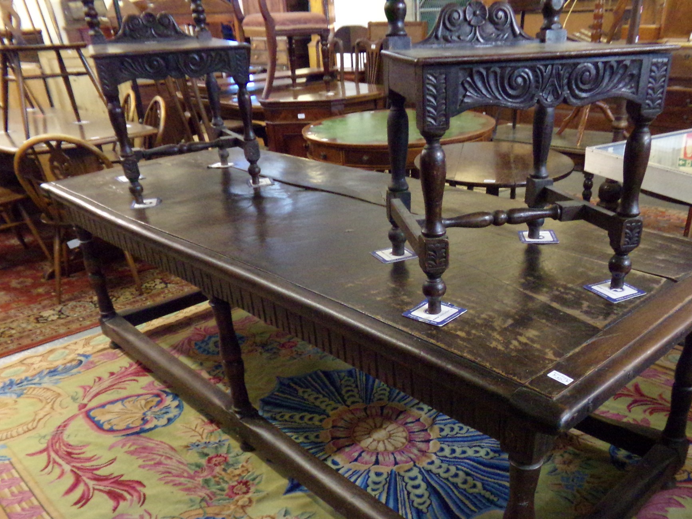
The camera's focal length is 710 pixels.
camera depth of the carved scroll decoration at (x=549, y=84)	5 ft.
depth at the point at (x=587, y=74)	5 ft.
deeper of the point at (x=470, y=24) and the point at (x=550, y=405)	The point at (x=470, y=24).
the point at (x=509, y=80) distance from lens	5 ft.
